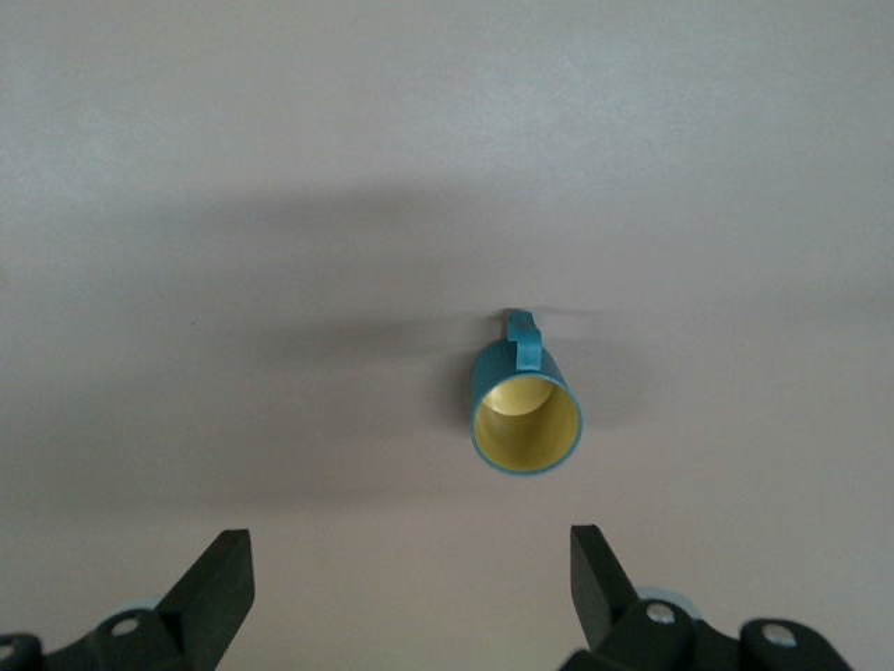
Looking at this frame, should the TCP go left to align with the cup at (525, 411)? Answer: no
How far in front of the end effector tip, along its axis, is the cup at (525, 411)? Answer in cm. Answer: 32.3
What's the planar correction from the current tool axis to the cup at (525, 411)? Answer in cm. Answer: right by 8.2 and down by 4.5
